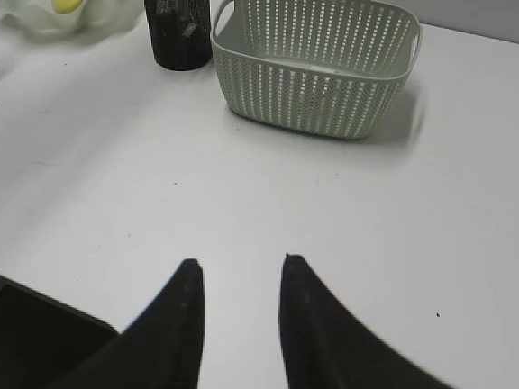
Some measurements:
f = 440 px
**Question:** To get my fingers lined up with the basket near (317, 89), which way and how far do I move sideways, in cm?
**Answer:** 8 centimeters to the right

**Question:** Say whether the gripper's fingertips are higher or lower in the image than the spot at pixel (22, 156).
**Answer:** lower

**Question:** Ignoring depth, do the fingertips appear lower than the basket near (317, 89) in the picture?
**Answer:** yes

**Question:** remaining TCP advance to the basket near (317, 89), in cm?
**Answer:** 33 centimeters

